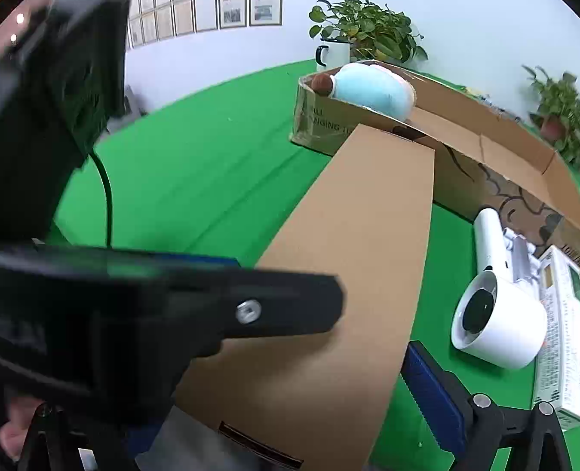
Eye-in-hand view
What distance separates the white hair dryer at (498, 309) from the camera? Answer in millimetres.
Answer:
113 millimetres
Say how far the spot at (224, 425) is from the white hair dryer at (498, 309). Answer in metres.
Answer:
0.153 metres
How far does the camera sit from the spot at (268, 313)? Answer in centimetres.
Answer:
6.6 centimetres
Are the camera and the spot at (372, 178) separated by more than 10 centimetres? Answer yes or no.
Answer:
Yes
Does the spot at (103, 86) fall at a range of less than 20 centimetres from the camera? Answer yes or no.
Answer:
Yes
